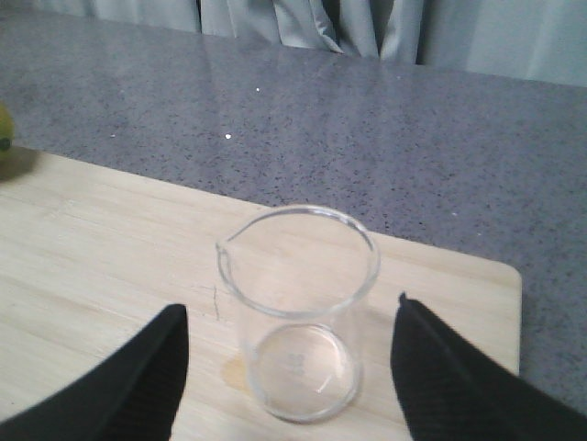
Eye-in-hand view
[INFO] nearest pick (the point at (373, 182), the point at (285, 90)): point at (373, 182)
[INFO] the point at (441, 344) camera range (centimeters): 9
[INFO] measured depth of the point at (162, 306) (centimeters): 20
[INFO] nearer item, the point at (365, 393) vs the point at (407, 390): point at (407, 390)
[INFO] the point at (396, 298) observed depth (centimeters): 20
